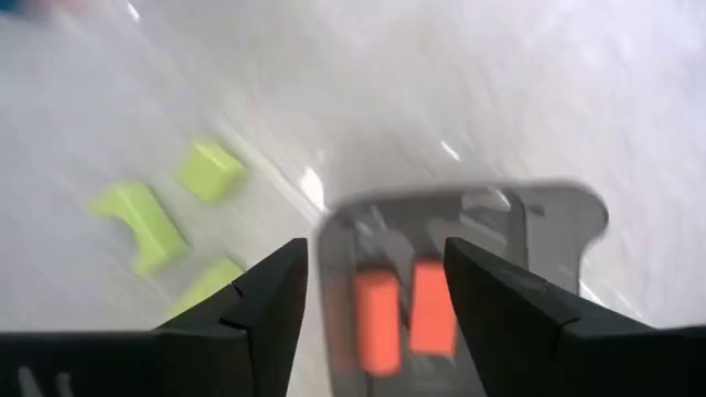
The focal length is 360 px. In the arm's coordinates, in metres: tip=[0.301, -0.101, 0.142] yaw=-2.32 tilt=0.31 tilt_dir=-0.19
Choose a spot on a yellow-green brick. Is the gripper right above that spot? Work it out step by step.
Yellow-green brick: at (212, 171)
Where the gripper would land: (400, 203)
Offset right in the picture ≈ -0.121 m
Offset up in the picture ≈ 0.023 m
Picture right, in the arm's axes = (cos(yaw), sin(yaw)) = (cos(-2.32), sin(-2.32)) = (-0.681, -0.732)
Picture up, in the arm's axes = (-sin(yaw), cos(yaw)) = (0.732, -0.681)
Move = offset right × picture right + offset up × picture up = -0.121 × (-0.681, -0.732) + 0.023 × (0.732, -0.681) = (0.099, 0.073) m
New position = tip + move = (0.301, -0.101) + (0.099, 0.073) = (0.400, -0.028) m
Distance to move = √(0.099² + 0.073²) = 0.123 m
Lined up (within 0.02 m)? 0.123 ≥ 0.02, so no
